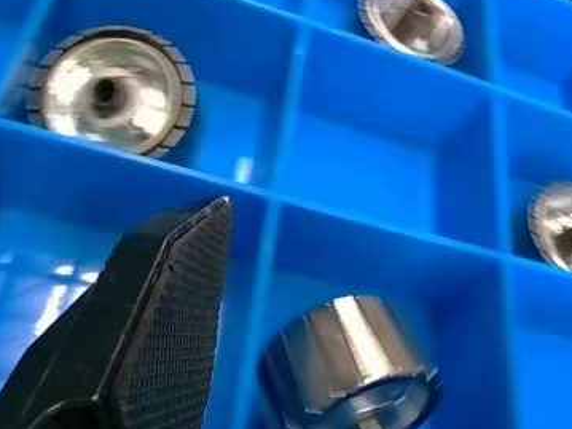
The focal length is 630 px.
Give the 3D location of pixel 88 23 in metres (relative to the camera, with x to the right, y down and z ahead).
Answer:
(-0.049, -0.047, 0.156)

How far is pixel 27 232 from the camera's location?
0.467ft

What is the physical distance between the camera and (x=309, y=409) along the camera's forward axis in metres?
0.123

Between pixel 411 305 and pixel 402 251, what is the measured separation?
2.3 centimetres

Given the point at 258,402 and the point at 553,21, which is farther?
the point at 553,21

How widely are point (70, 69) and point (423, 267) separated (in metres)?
0.094

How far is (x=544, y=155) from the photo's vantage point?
0.593ft

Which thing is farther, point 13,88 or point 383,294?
point 383,294

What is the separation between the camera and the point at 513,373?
0.133m

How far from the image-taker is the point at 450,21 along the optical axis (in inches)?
7.19

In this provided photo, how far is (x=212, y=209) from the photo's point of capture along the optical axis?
0.099 meters

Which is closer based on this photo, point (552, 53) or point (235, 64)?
point (235, 64)

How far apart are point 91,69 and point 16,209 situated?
3.5 cm

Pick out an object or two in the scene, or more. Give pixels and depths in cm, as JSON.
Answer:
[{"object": "roller", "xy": [346, 380], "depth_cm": 12.2}]

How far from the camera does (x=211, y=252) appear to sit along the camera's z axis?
0.318ft

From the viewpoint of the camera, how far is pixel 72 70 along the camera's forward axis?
14.5cm

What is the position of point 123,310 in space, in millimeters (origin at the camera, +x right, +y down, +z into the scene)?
(-18, 10, 72)

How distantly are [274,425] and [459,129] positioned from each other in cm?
9.8
